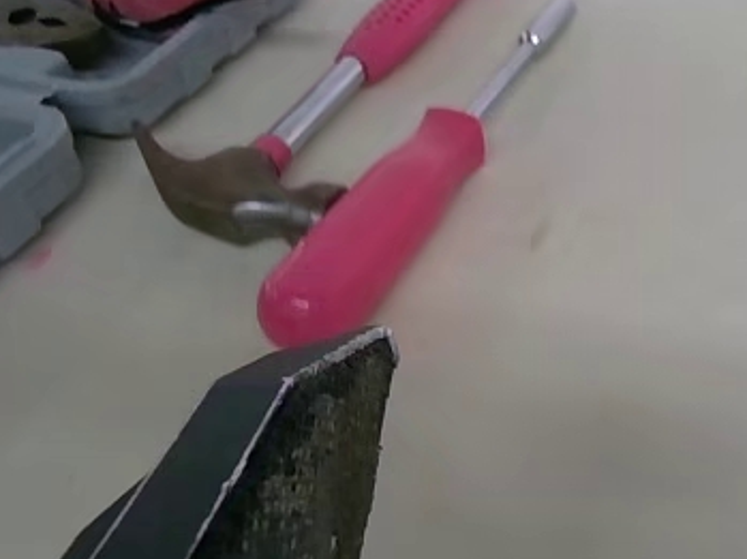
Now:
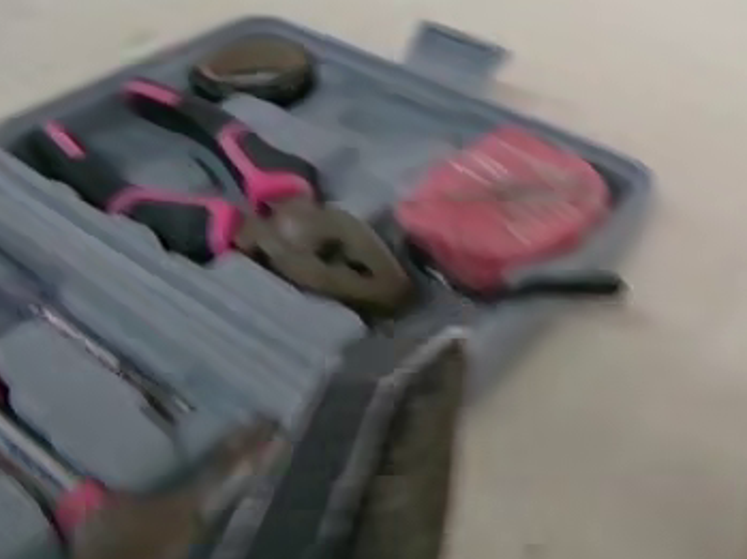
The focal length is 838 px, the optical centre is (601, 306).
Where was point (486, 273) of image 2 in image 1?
[169, 6]
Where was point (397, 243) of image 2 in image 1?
[83, 2]
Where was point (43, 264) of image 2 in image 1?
out of view
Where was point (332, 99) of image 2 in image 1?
out of view
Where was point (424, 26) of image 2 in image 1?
out of view
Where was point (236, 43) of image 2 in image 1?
out of view
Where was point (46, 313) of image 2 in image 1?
out of view
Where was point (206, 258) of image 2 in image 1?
out of view
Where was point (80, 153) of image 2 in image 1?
out of view
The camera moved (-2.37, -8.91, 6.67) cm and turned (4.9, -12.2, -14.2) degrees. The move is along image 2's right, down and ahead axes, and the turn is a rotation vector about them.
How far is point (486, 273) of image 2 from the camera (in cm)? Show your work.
Match in image 1: (169, 6)
Lens distortion: small
Without the rotation = (169, 6) rotated by (-4.9, 12.2, 14.2) degrees = (450, 36)
Shift in y = 36 - 273 = -237 px
Pixels from centre = 36 - 306 = -270 px
Depth = (focal length * move down - pixels from centre * move ahead) / shift = (838 * (-8.91) - (-270) * 6.67) / (-237) = (-7466.58 - (-1800.9)) / (-237) = -5665.68 / (-237) = 23.9 cm
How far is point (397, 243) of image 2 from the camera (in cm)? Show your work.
Match in image 1: (83, 2)
Lens distortion: too large to triangulate
Depth ~ 24.8 cm
